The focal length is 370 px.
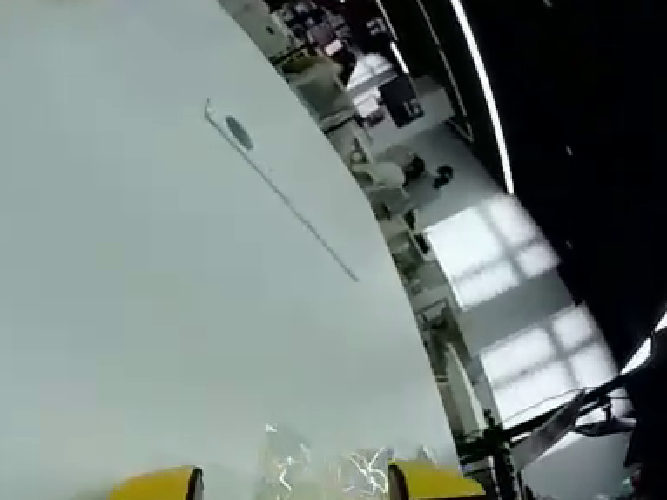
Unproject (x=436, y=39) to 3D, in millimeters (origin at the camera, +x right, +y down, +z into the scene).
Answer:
(1735, -3487, 5187)

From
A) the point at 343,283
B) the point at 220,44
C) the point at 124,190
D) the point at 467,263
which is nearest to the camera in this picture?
the point at 124,190

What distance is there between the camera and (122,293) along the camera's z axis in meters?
0.125

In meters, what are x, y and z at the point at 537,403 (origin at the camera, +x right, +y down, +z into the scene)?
(2.685, 1.852, 3.925)

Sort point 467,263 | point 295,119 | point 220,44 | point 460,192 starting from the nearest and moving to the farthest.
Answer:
1. point 220,44
2. point 295,119
3. point 467,263
4. point 460,192

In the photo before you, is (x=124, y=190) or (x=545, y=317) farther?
(x=545, y=317)

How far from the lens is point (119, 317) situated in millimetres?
117

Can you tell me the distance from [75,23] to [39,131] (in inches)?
4.77

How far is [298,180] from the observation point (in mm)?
462

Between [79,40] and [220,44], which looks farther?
[220,44]

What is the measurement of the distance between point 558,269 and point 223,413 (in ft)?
18.645

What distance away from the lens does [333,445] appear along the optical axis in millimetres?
219

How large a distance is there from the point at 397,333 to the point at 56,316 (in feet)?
1.833

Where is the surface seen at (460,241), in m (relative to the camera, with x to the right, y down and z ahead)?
(2.012, -0.174, 5.607)

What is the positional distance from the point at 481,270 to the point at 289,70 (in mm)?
3983

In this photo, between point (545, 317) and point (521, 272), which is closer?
point (545, 317)

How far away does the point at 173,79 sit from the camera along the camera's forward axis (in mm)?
264

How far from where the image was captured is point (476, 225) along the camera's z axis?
5.621 meters

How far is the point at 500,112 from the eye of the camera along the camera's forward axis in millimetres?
4485

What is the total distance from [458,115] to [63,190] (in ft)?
23.738

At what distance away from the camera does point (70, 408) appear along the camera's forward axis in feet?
0.263

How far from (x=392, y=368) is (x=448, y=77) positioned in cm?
656.4

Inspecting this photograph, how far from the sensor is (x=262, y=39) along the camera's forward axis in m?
2.551
